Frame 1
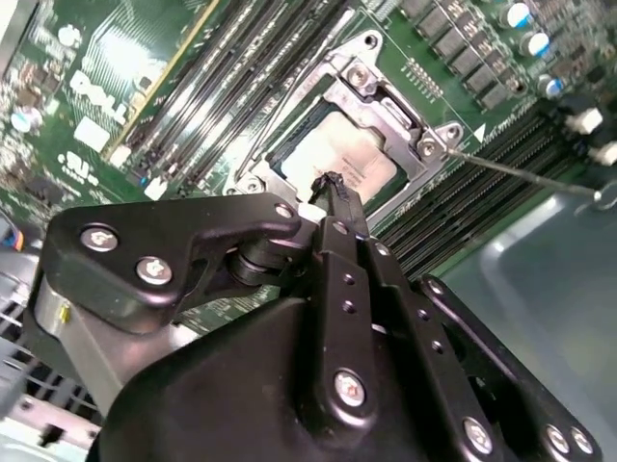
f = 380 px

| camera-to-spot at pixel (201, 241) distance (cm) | 8.7 |
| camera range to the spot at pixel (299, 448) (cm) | 5.8 |
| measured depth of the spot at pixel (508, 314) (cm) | 17.4 |
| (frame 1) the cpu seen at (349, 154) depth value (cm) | 17.5 |
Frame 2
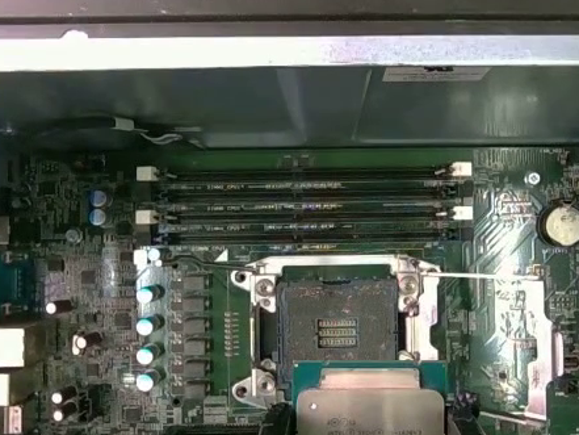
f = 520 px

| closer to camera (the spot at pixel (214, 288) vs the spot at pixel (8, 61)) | spot at pixel (8, 61) |
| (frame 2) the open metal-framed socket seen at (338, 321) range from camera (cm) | 25.3 |
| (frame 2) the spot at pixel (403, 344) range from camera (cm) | 25.0 |
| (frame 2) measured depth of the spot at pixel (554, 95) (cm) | 16.8 |
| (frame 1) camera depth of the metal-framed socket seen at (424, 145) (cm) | 17.4 |
